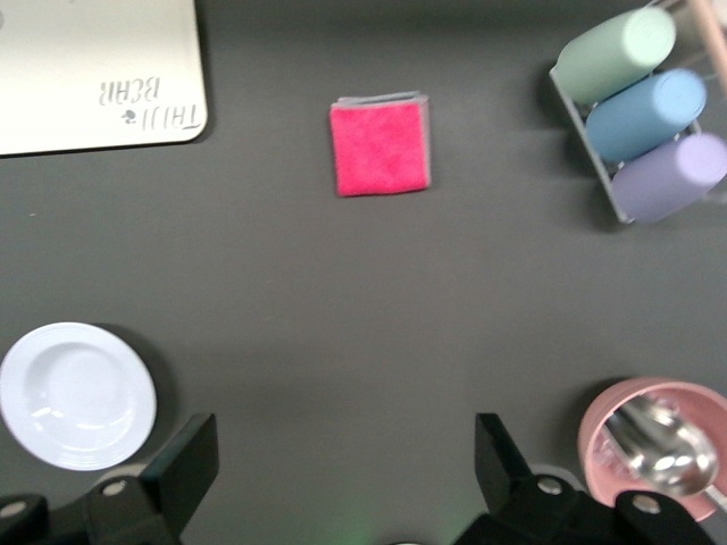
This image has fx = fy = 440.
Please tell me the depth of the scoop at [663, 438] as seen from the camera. ~56.4cm.
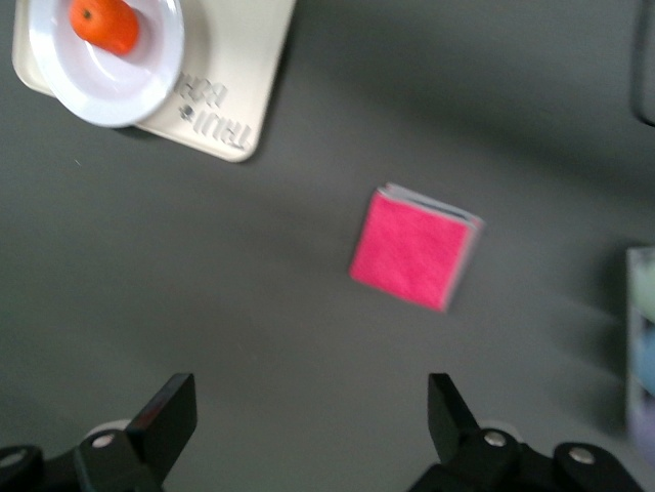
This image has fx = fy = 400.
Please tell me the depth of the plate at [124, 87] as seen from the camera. ~53.2cm.
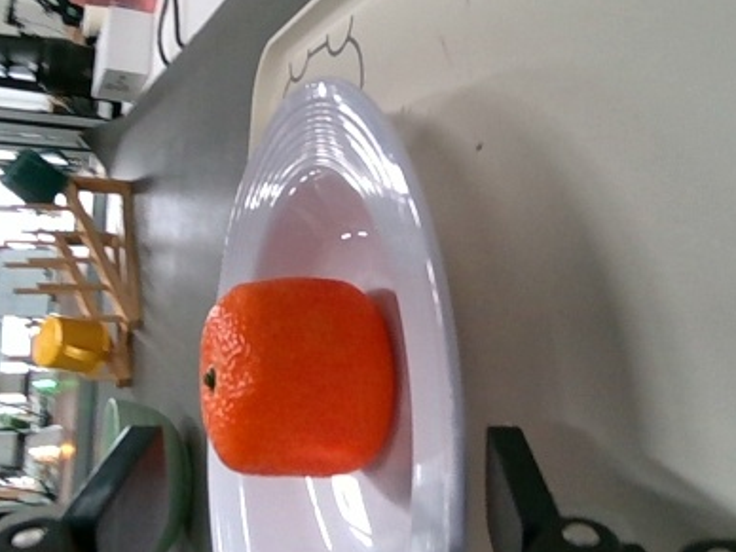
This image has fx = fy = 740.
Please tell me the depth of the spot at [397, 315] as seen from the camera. ~23.9cm.
